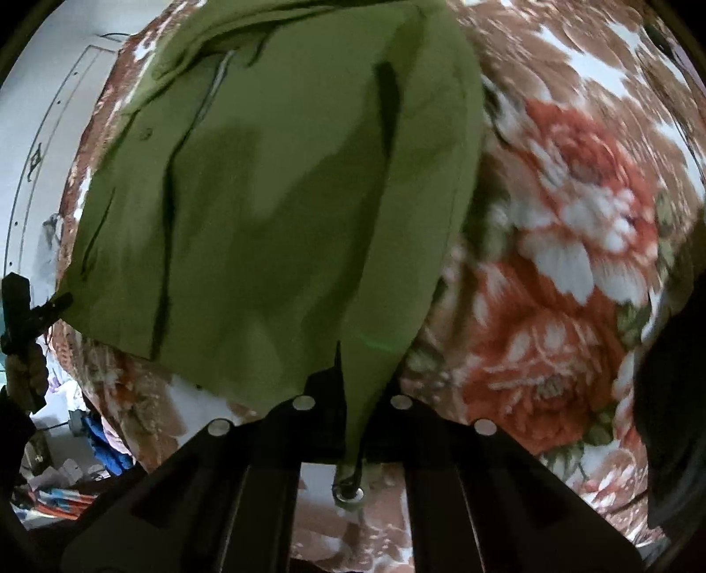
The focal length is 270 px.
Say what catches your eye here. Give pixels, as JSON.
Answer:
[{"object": "eyelet", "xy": [349, 493]}]

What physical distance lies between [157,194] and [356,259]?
0.257m

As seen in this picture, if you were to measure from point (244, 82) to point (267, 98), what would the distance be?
61 millimetres

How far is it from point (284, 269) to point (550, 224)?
190 millimetres

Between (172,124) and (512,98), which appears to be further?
(172,124)

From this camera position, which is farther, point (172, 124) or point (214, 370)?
point (172, 124)

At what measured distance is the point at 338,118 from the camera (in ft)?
0.616

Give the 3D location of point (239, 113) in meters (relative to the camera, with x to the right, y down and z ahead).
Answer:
(-0.115, -0.177, 0.218)

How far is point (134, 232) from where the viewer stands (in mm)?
257

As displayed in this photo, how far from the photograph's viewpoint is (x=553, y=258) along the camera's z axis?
0.466 ft

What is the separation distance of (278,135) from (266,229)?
0.087 m

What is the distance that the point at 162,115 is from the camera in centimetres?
27.4

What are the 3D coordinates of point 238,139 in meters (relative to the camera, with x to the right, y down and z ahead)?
(-0.108, -0.140, 0.214)

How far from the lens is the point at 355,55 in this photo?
7.37 inches

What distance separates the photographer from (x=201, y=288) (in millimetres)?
212

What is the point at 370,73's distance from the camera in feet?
0.598

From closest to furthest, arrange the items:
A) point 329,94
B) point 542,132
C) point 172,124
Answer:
point 542,132 → point 329,94 → point 172,124

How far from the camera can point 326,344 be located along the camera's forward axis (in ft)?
0.575
